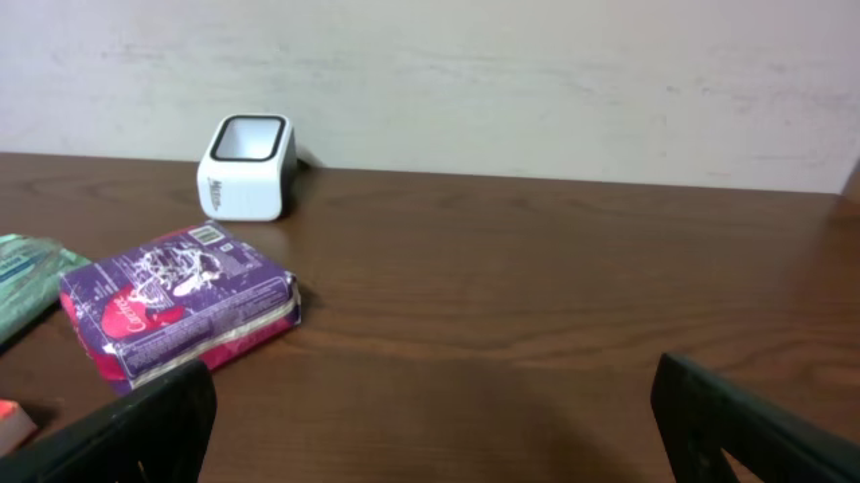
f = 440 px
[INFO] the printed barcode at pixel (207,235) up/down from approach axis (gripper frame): 71 millimeters down
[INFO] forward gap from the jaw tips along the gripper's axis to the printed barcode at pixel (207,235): 247 millimeters
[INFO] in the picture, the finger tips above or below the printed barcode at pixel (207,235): below
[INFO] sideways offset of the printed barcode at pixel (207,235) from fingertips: 178 millimeters to the left
